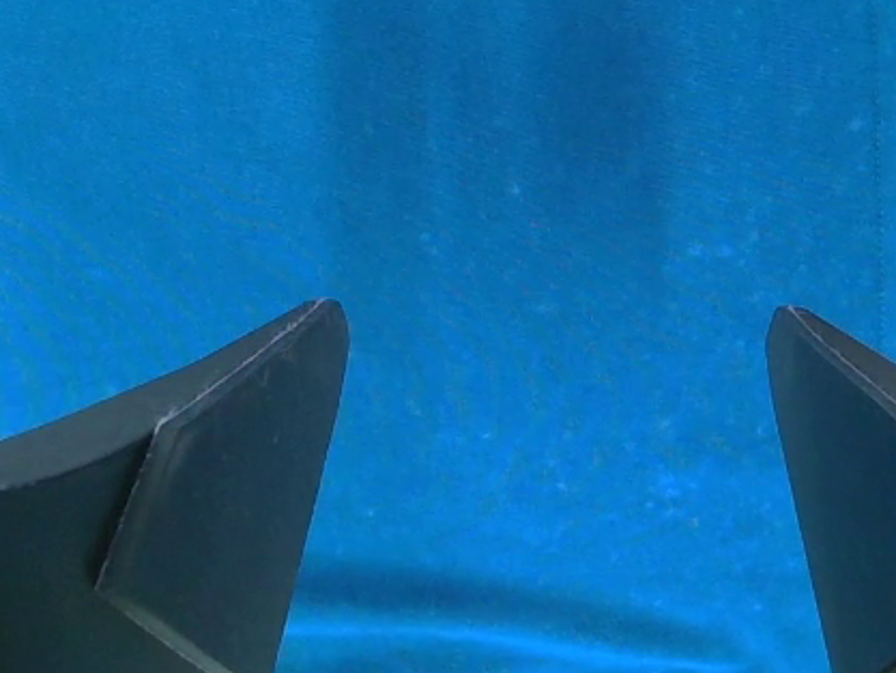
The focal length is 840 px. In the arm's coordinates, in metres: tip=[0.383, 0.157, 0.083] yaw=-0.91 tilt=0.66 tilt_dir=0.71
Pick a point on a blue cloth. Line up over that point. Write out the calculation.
Blue cloth: pixel (536, 35)
Going straight down, the gripper lands at: (565, 238)
Gap right in the picture ≈ -0.007 m
Gap up in the picture ≈ 0.051 m
Picture right, in the arm's axes = (cos(yaw), sin(yaw)) = (cos(-0.91), sin(-0.91)) = (0.614, -0.790)
Picture up, in the arm's axes = (-sin(yaw), cos(yaw)) = (0.790, 0.614)
Move = gap right × picture right + gap up × picture up = -0.007 × (0.614, -0.790) + 0.051 × (0.790, 0.614) = (0.036, 0.037) m
Target = tip + move = (0.383, 0.157) + (0.036, 0.037) = (0.419, 0.194) m
Distance to move = √(0.036² + 0.037²) = 0.052 m
Already lined up (within 0.02 m)? 0.052 ≥ 0.02, so no
